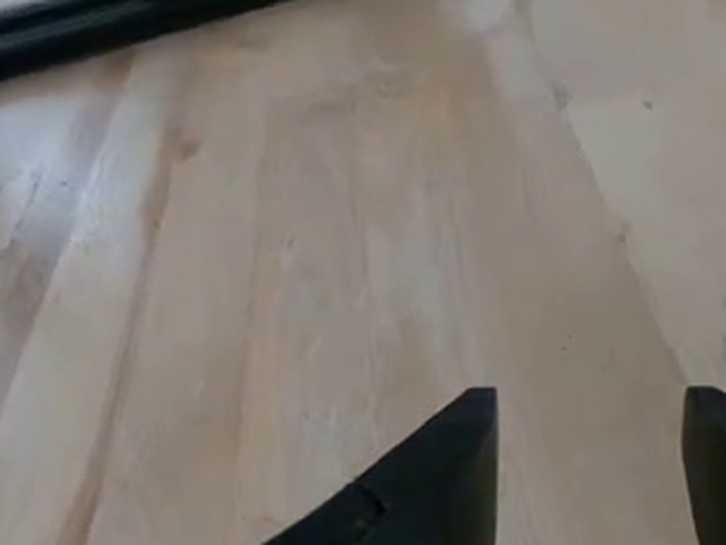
Q1. I want to know how far pixel (479, 270) is from the camera. A rough figure will do.
A1. 28 centimeters

Q2. Is pixel (36, 429) nearer the camera than pixel (382, 89), or is it the reverse?
A2. pixel (36, 429)

Q3. Which one is closer up, pixel (239, 479) or pixel (286, 184)?
A3. pixel (239, 479)

Q4. Work out how far pixel (113, 55) is from the camera's viewpoint. A rough figure will do.
A4. 54 centimeters

Q5. Report the depth value at pixel (558, 32). A rough figure will do.
A5. 39 centimeters

